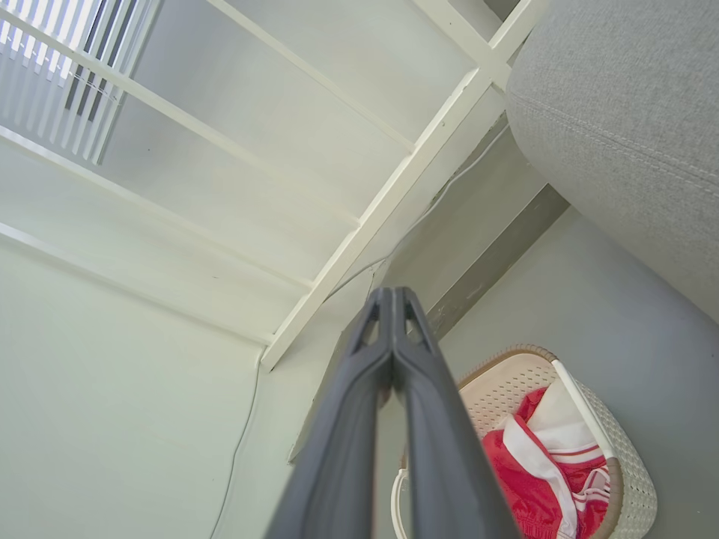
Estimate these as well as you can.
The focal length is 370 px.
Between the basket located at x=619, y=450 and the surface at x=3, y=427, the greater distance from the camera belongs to the surface at x=3, y=427.
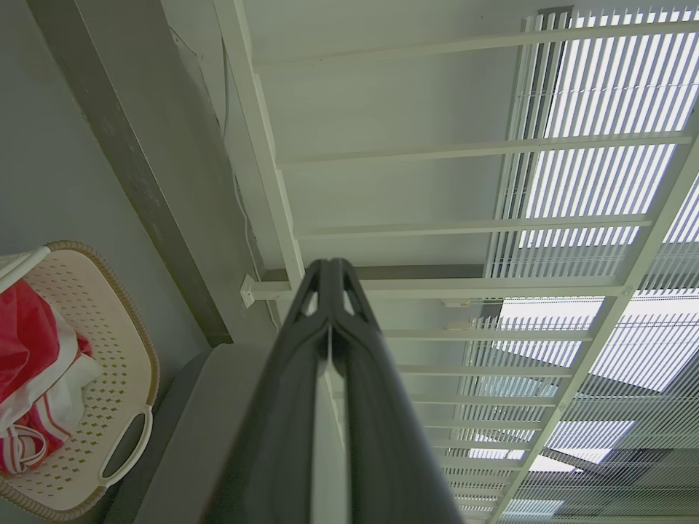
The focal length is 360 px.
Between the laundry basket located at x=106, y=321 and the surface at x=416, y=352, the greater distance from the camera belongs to the surface at x=416, y=352.
